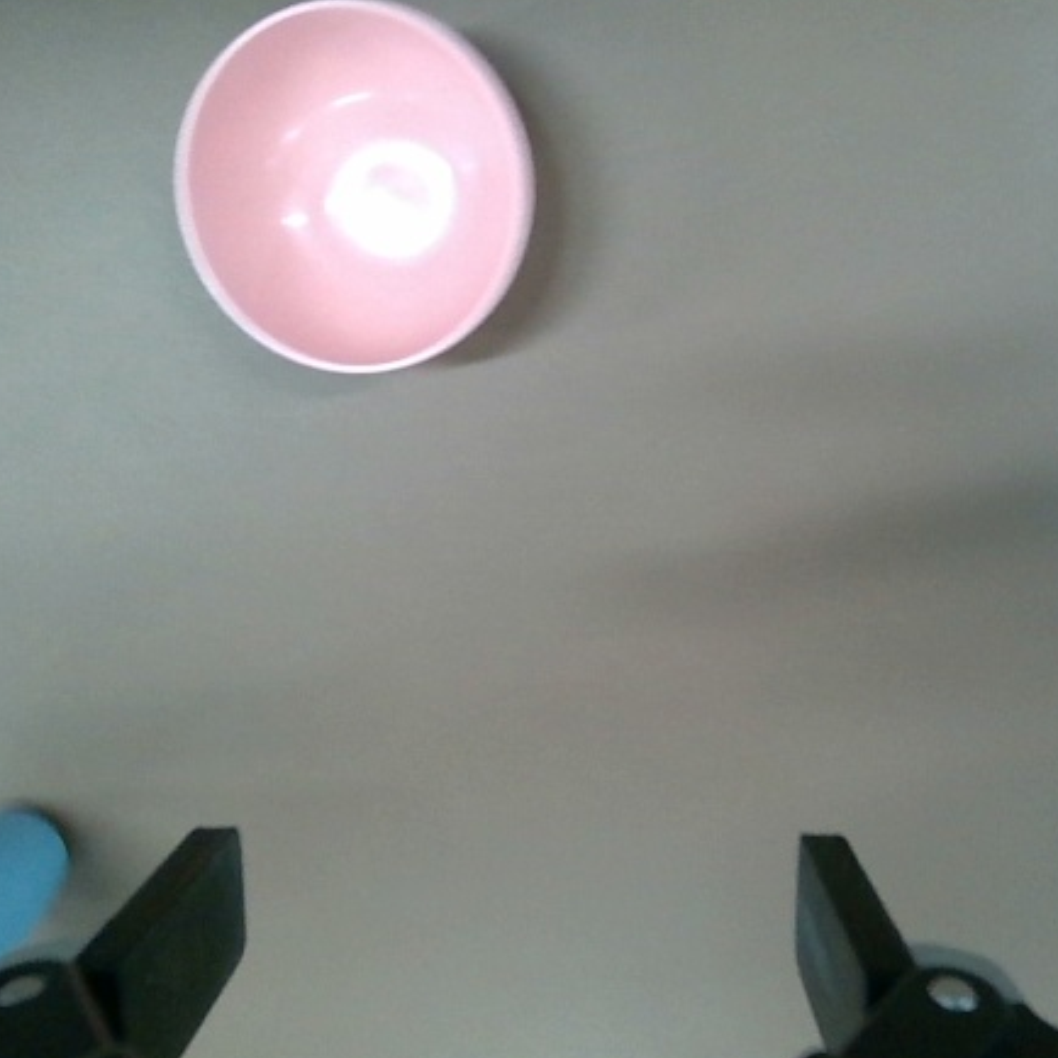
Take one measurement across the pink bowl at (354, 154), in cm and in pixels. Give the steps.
Real span ≈ 13.7 cm
Opposite edges: (176, 185), (532, 185)
Span in the image = 532 − 176 = 356 px
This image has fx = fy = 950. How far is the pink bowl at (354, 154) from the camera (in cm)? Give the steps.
Distance from the camera = focal length × real span / span in the image = 950 × 13.7 / 356 = 36.6 cm
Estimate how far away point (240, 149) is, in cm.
37.1
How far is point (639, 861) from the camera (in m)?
0.482
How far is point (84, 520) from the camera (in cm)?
45.8
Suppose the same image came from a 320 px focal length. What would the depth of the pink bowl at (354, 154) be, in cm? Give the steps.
Distance from the camera = focal length × real span / span in the image = 320 × 13.7 / 356 = 12.3 cm
